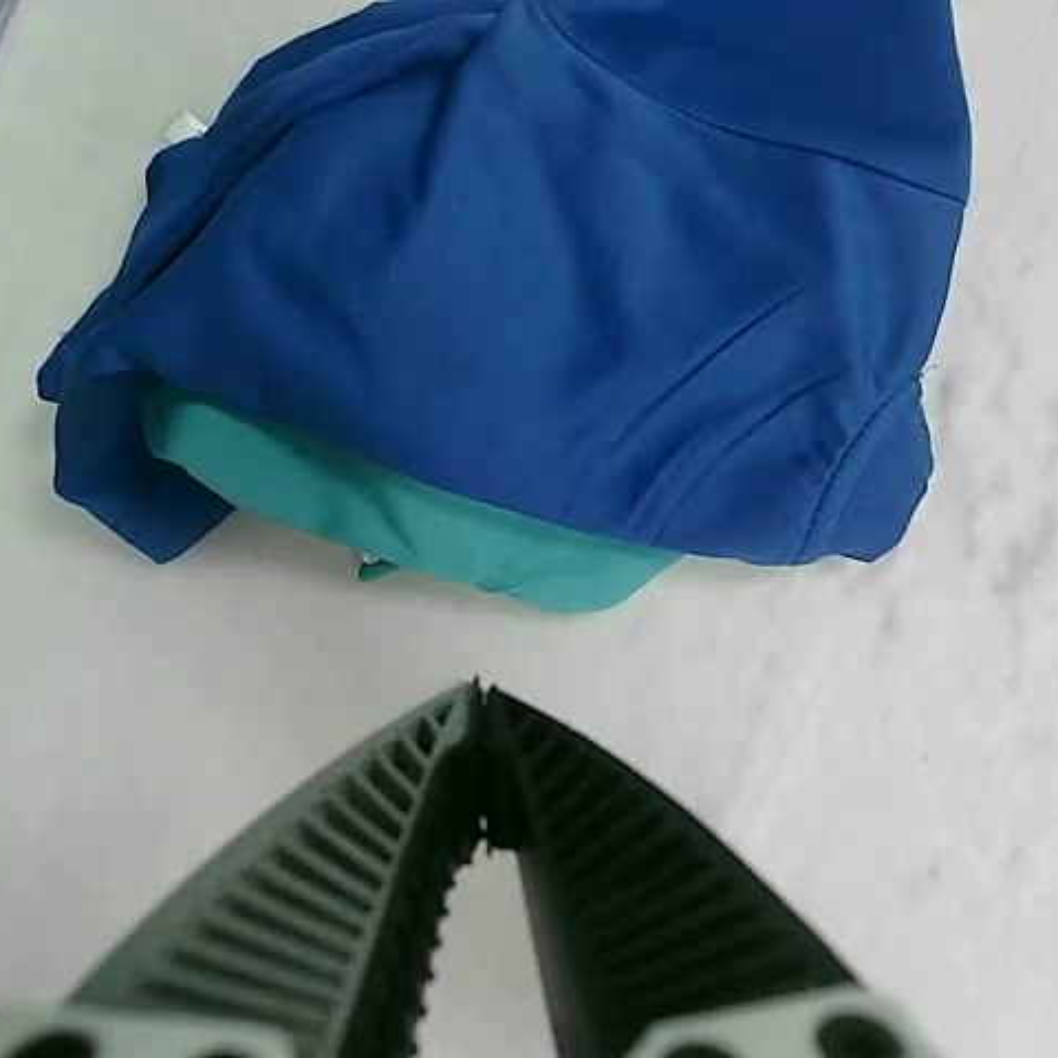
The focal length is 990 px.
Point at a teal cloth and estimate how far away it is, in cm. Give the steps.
Location: (283, 474)
Edge pixels: (149, 445), (622, 600)
Size in the image = √((622 − 149)² + (600 − 445)²) = 498 px
Actual size ≈ 13.6 cm
Distance = focal length × actual size ÷ size in the image = 990 × 13.6 ÷ 498 = 27.0 cm
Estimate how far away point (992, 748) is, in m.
0.268
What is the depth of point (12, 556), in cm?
34.6
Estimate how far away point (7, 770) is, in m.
0.334
